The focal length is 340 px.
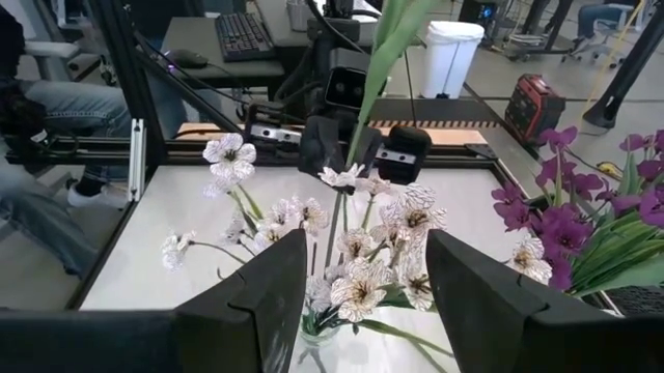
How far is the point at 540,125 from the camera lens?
8.448 ft

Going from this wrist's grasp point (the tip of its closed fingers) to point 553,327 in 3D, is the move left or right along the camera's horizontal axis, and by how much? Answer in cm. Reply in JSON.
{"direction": "right", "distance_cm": 2.4}

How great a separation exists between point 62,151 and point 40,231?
59.8 centimetres

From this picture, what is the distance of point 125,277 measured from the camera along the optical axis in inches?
19.20

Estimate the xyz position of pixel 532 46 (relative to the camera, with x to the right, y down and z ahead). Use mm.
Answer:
(2584, -1853, 4311)

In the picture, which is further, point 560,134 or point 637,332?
point 560,134

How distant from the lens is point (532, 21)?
436.9 centimetres

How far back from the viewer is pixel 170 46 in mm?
1070

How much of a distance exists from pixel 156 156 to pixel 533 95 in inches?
110.21

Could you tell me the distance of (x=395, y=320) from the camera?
1.531ft

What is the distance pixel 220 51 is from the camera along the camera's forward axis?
1073 millimetres

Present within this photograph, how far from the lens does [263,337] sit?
6.2 cm

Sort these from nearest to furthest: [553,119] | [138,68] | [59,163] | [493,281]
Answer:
[493,281] → [138,68] → [59,163] → [553,119]

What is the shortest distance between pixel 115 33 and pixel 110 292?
1.326 ft

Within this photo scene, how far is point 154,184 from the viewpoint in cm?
65.3

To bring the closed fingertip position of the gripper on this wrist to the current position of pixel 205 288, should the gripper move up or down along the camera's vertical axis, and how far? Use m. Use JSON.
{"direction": "down", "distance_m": 0.129}

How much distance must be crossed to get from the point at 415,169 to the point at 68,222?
128.3cm

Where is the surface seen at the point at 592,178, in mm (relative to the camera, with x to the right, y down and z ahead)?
(228, -8, 291)

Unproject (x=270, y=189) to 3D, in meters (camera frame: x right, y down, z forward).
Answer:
(-0.129, 0.003, 0.668)

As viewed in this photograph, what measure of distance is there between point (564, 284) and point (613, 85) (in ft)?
13.222

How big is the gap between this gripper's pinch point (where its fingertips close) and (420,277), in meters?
0.103

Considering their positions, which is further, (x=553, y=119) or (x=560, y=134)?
(x=553, y=119)

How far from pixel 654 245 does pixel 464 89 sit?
142.48 inches

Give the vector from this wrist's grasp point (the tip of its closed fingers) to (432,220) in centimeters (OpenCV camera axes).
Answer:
(4.9, 0.1, 9.4)

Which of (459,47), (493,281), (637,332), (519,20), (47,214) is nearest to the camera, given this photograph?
(637,332)

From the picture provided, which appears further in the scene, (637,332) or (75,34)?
(75,34)

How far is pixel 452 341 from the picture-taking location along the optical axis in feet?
0.280
